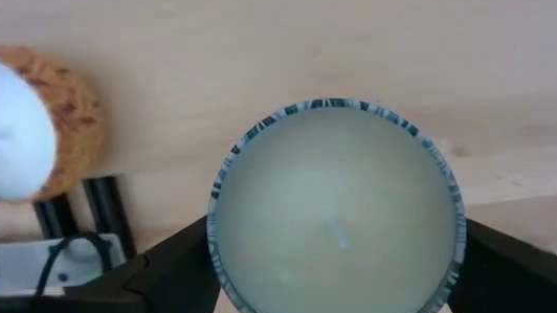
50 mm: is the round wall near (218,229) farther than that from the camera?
Yep

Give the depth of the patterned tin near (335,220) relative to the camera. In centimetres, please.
8.3 cm

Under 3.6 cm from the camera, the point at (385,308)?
Nope

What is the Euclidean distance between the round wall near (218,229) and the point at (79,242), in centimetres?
30.5 cm

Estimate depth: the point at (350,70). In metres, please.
0.141 m

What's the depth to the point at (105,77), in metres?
0.155 m

